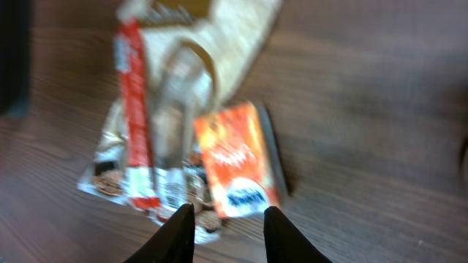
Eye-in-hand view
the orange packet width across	5.3 centimeters
